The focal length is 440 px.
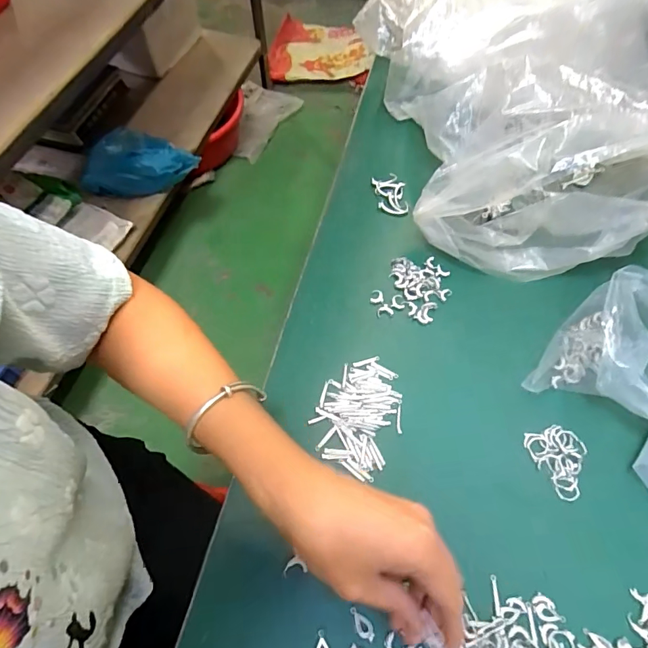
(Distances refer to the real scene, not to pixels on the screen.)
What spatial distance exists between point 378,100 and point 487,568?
0.503 m

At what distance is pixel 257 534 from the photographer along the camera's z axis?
0.996 ft

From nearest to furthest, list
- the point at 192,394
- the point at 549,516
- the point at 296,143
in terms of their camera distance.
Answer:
the point at 192,394 → the point at 549,516 → the point at 296,143

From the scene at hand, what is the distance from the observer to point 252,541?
0.992ft

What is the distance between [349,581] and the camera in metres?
0.228

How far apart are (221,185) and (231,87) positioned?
0.292m

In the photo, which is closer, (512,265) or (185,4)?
(512,265)

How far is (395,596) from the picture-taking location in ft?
0.794

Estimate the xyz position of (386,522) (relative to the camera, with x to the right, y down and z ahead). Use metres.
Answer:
(0.033, 0.104, 0.232)

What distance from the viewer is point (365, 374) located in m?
0.369

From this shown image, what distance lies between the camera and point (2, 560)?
178 mm

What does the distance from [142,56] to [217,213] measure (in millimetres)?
491

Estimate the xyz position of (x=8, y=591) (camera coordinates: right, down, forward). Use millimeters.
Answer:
(-127, 107, 177)

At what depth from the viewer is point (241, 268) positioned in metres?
1.268

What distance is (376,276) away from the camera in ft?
1.376

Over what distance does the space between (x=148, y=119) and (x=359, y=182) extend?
3.766ft

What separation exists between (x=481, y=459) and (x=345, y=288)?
0.611 feet

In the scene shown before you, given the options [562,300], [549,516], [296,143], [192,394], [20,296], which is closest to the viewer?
[20,296]

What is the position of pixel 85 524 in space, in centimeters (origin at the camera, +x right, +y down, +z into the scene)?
(-16.2, 13.7, 30.1)

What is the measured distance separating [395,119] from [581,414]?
1.251 ft

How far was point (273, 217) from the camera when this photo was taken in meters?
1.379

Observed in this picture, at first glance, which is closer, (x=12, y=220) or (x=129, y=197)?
(x=12, y=220)

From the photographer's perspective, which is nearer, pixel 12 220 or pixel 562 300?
pixel 12 220
